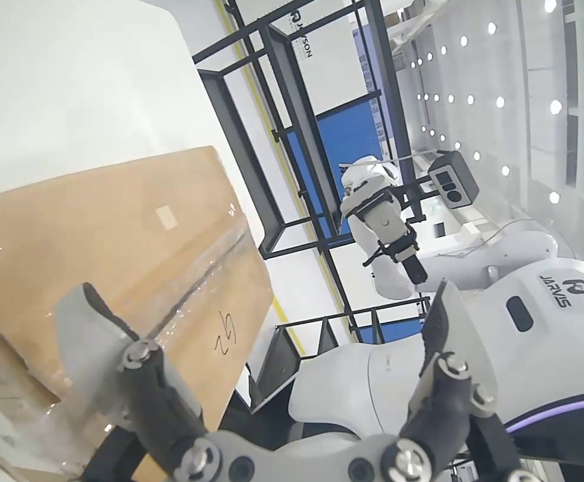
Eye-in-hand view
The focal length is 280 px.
How far is point (27, 347) from me, looking through this camera in cm? Digits only. -> 13.5
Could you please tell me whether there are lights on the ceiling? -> Yes, there are many.
What is the depth value of point (295, 62) in cm? Digits only. -> 122.6
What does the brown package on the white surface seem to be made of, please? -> Cardboard or brown paper
Give me the depth of the point located at (121, 233). In cm, please. Digits only. -> 21.1
Point (293, 215) from the point located at (121, 233), distance in cm? Digits only. -> 314.2
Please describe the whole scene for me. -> A two-fingered gripper is held near a brown, taped package resting on a white surface. A white robot with a jointed arm stands nearby, in front of dark metal frames with blue and white panels. The view is tilted sideways, and rows of bright ceiling lights appear at the upper right.
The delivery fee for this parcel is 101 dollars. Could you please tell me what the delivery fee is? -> 101 dollars
